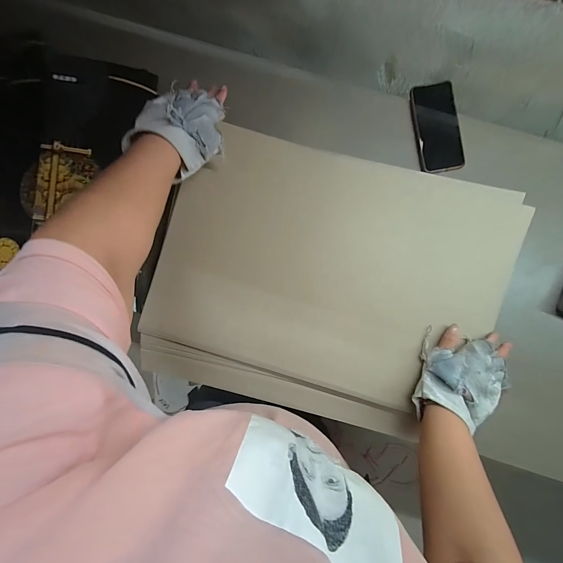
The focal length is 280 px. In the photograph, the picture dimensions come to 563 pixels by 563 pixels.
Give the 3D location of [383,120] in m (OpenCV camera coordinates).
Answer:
(0.206, -0.326, 0.577)

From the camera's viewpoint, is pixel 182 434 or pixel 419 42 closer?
pixel 182 434

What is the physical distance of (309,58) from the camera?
646mm

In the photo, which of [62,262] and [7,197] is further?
[7,197]

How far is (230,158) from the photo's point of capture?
0.509 m

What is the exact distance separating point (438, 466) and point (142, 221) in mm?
473

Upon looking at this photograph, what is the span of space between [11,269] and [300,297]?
0.474m

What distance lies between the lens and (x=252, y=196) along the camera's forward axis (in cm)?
55.3

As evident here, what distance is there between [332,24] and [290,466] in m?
0.738

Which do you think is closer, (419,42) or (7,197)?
(419,42)

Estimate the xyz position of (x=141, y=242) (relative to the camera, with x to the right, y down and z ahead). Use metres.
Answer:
(-0.154, -0.043, 0.309)

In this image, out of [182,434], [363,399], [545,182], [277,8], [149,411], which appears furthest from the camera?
[545,182]

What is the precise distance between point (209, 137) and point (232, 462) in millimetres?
411

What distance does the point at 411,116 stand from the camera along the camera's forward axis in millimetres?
542

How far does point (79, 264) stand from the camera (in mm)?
227

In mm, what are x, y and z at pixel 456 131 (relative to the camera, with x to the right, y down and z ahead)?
(320, -274, 525)

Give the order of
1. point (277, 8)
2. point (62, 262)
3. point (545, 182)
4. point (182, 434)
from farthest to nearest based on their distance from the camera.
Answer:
point (545, 182), point (277, 8), point (62, 262), point (182, 434)

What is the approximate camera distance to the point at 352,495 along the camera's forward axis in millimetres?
227

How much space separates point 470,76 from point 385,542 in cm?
78.2

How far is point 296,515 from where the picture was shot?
0.184 meters

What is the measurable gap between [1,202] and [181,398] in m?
0.567

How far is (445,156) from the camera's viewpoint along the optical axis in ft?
1.751

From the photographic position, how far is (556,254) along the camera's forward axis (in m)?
0.561
